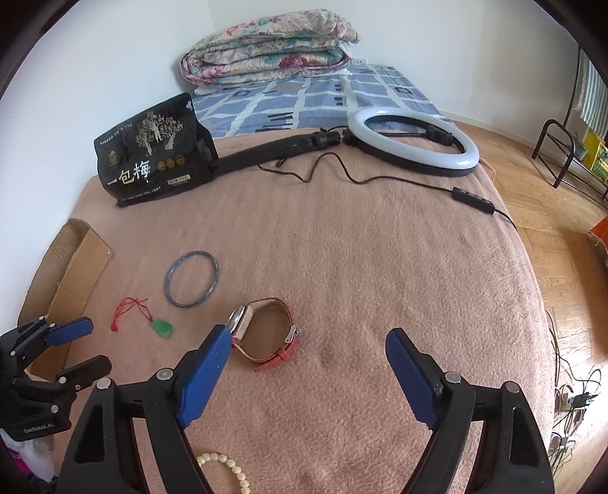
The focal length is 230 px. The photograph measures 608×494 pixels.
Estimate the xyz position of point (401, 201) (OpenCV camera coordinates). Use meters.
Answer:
(0.121, -0.080, 0.272)

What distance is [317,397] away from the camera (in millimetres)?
164

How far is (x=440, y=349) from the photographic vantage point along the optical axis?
171 mm

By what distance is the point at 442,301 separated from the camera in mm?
194

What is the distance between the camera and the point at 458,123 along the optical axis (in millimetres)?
1091

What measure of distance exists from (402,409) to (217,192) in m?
0.350

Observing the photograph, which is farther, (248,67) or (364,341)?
(248,67)

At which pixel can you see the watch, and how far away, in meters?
(266,330), 0.198 meters

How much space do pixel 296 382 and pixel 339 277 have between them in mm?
104

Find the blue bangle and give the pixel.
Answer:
(191, 279)

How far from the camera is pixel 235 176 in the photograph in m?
0.335

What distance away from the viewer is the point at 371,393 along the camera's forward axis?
0.527ft

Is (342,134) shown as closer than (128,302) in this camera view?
No

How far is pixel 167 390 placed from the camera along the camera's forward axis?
61 millimetres

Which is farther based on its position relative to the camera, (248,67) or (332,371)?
(248,67)

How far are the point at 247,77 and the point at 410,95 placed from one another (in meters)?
0.658

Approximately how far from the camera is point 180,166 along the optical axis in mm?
305

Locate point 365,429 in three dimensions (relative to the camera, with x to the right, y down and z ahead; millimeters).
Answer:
(47, 130, 145)

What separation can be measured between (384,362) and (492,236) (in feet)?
0.705
